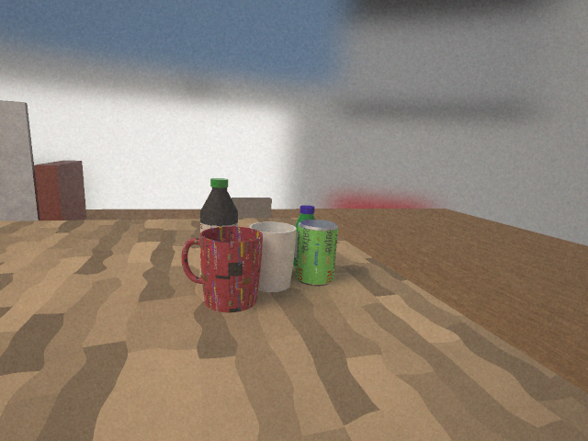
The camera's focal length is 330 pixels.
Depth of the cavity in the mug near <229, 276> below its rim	10 cm
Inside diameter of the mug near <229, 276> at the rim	9 cm
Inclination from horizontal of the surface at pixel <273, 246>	89 deg
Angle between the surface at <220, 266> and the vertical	2 deg
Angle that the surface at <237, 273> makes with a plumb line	3 deg
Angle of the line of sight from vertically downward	77 deg
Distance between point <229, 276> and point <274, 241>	10 cm
